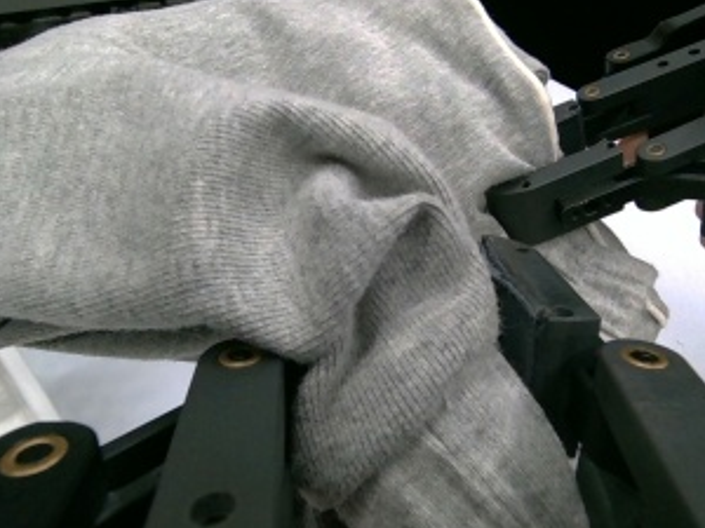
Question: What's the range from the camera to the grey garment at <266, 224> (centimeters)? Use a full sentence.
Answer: The camera is separated from the grey garment at <266, 224> by 8.2 centimeters.

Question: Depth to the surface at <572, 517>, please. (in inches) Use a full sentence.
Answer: The surface at <572, 517> sits 2.9 inches from the camera.

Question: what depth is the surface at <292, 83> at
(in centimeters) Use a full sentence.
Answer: Measured from the camera, the surface at <292, 83> is 10.7 centimeters away.

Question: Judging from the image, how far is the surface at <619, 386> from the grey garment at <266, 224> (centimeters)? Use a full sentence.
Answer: The estimated distance from the grey garment at <266, 224> to the surface at <619, 386> is 5.6 centimeters.

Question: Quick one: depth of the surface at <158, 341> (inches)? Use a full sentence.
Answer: In this image, the depth of the surface at <158, 341> is roughly 3.6 inches.

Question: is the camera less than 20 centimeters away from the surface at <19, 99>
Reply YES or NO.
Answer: YES

